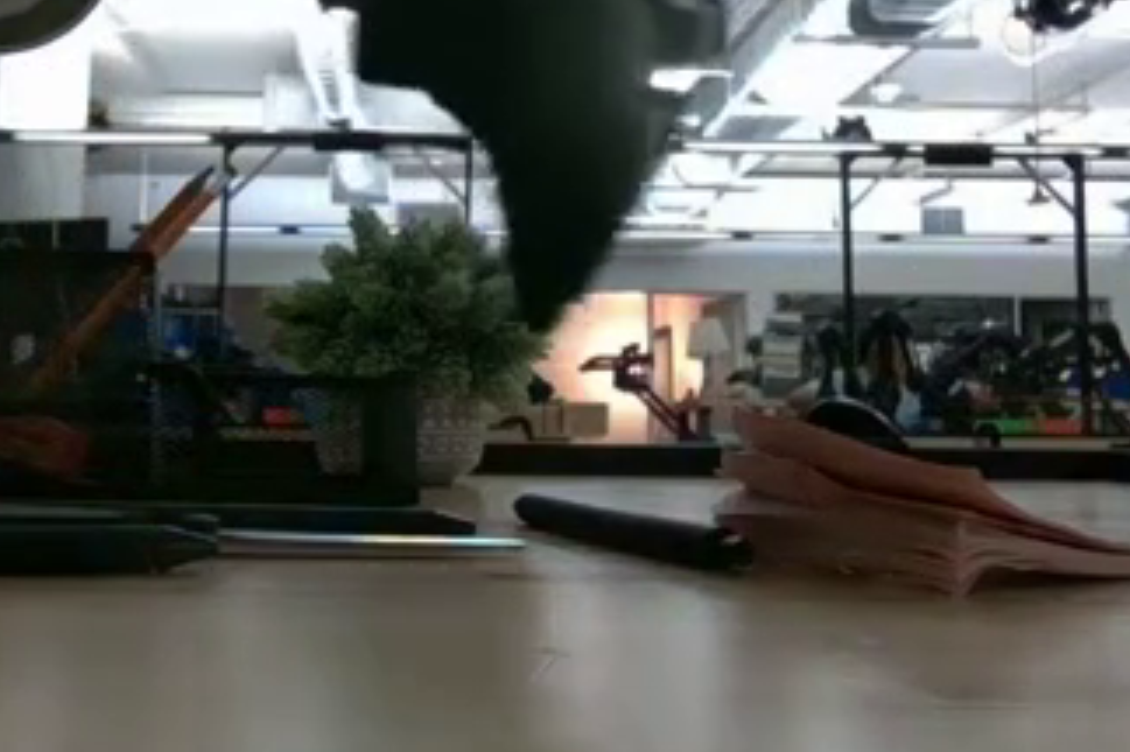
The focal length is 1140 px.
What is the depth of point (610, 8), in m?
0.244
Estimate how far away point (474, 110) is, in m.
0.316
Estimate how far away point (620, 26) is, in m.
0.251
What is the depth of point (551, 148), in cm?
32.0
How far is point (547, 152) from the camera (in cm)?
32.1
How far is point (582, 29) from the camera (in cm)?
24.1
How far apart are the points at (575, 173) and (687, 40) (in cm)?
12.0
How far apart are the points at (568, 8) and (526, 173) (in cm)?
8.7
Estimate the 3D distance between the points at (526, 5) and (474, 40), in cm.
1.4
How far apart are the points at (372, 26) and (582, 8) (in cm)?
4.8
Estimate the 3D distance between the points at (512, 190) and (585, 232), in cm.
2.4
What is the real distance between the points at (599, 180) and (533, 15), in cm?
7.8
